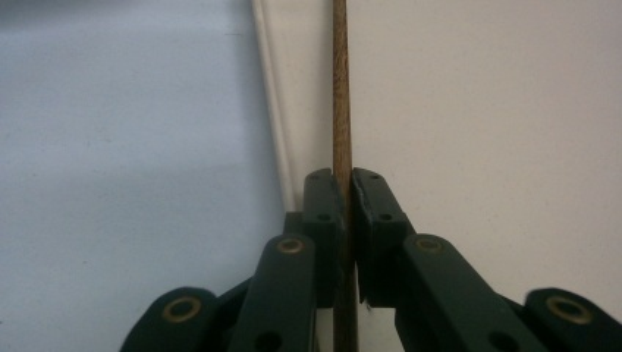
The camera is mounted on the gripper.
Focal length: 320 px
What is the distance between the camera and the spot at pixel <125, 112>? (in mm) 107 mm
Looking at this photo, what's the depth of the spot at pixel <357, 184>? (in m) 0.093 m
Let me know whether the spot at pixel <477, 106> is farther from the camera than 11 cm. yes
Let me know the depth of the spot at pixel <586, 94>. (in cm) 18.9 cm
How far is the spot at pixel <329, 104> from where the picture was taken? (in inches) 5.1 in
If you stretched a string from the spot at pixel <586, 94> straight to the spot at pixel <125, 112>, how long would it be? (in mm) 243 mm
